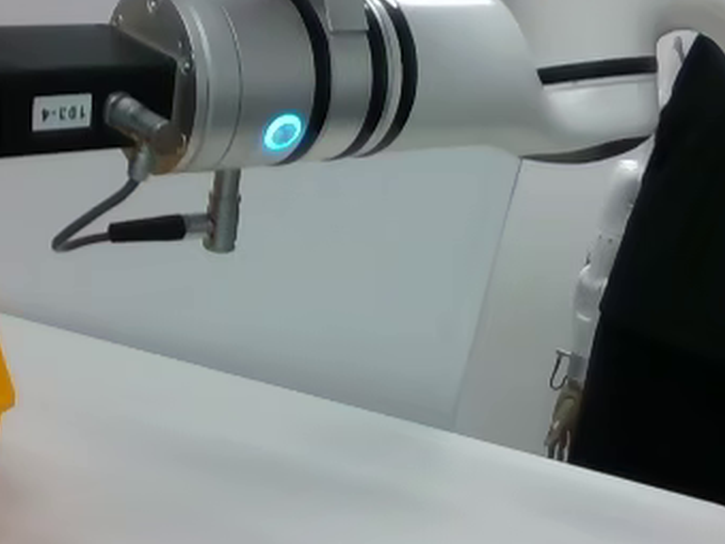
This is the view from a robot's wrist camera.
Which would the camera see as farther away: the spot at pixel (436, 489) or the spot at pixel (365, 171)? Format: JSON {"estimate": "spot at pixel (365, 171)"}
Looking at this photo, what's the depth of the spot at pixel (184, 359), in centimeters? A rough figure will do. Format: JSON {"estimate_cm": 87}
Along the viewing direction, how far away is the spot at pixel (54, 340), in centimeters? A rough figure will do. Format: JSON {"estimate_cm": 82}
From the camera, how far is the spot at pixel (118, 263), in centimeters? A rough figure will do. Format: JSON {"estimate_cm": 86}
